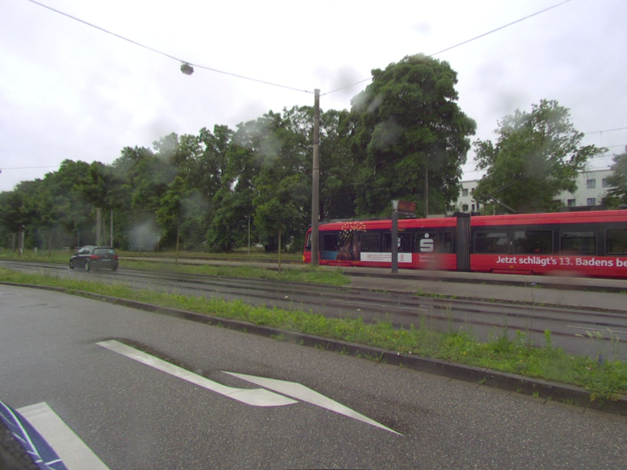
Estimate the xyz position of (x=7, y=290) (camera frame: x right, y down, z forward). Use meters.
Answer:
(-9.96, 1.75, 13.23)

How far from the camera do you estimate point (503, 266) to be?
66.3 feet

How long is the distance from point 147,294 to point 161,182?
5325cm

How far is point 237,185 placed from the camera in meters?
60.3

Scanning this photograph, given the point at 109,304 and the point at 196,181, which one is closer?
the point at 109,304

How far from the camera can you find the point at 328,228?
93.4 ft

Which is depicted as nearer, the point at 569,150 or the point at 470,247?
the point at 470,247

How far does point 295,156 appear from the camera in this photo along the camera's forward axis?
138 ft

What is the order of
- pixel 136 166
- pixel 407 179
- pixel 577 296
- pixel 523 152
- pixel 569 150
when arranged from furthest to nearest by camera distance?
pixel 136 166
pixel 569 150
pixel 523 152
pixel 407 179
pixel 577 296

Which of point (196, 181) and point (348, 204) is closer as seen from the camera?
point (348, 204)

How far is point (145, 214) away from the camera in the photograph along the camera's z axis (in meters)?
59.9

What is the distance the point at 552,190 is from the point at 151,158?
63.1 meters

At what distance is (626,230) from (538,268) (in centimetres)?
398

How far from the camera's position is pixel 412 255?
23760 mm

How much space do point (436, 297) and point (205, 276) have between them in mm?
13287

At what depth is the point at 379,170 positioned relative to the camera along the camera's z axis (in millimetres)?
35385

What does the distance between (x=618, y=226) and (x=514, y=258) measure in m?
4.65

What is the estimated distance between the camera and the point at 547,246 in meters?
18.9

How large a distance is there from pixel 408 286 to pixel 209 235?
39.5 metres

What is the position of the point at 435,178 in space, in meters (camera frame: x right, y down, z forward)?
(12.10, -5.42, 38.30)

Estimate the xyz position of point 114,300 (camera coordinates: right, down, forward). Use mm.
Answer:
(-5030, 1627, 10160)

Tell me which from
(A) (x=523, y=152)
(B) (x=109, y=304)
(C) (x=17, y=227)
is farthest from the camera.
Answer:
(C) (x=17, y=227)

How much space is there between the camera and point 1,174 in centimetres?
3562
